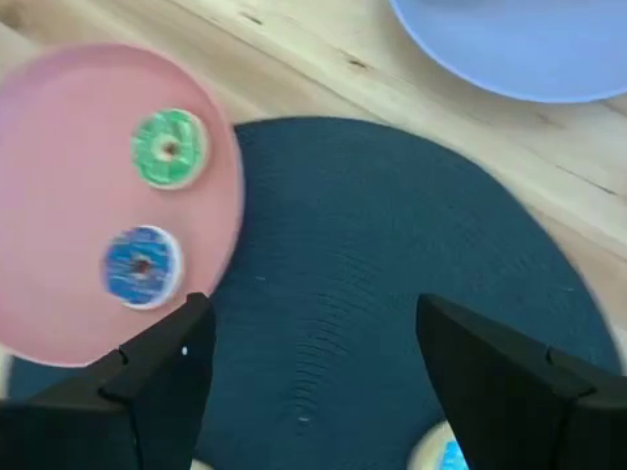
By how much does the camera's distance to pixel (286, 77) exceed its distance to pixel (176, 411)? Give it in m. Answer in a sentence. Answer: Pixel (286, 77) is farther from the camera than pixel (176, 411) by 0.205 m.
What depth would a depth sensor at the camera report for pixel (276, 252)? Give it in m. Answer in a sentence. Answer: Measured from the camera, pixel (276, 252) is 0.266 m away.
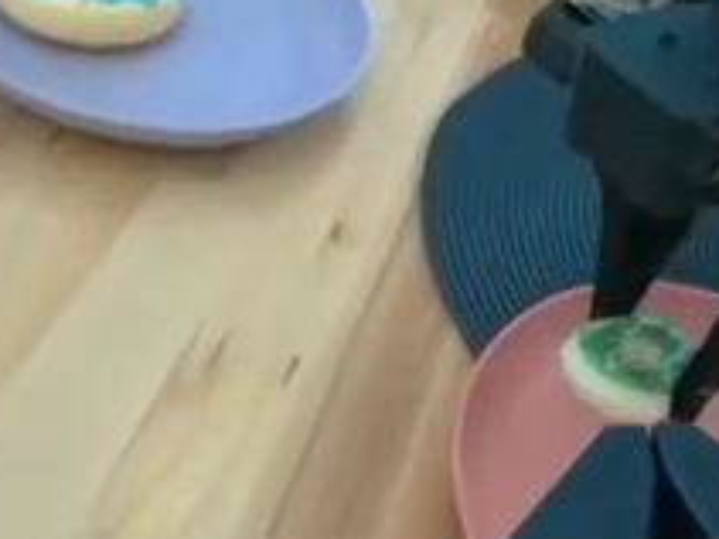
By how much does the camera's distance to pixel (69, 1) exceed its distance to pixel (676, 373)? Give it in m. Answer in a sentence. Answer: Pixel (69, 1) is farther from the camera than pixel (676, 373) by 0.116 m.
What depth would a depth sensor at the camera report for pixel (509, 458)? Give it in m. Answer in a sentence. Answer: Measured from the camera, pixel (509, 458) is 0.388 m away.
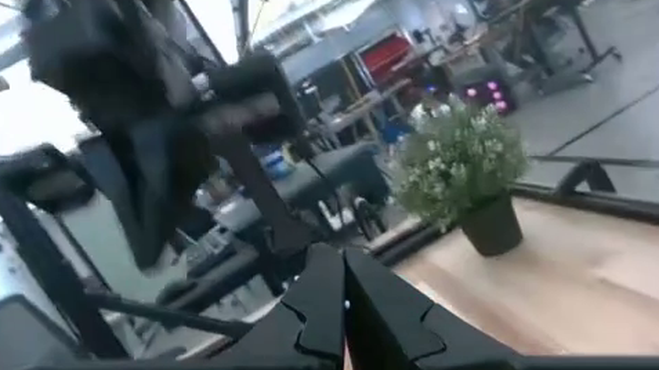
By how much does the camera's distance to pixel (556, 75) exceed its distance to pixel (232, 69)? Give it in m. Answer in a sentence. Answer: Pixel (556, 75) is farther from the camera than pixel (232, 69) by 4.057 m.
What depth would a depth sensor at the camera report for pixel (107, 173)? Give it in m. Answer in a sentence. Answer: Measured from the camera, pixel (107, 173) is 0.245 m away.
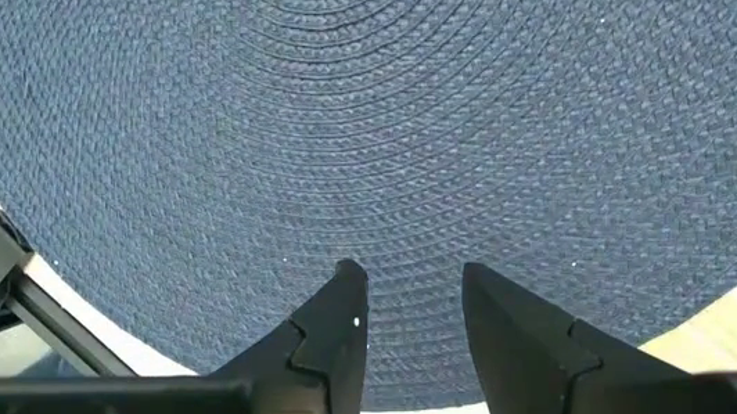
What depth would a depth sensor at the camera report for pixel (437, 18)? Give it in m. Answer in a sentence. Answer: Measured from the camera, pixel (437, 18) is 0.154 m away.
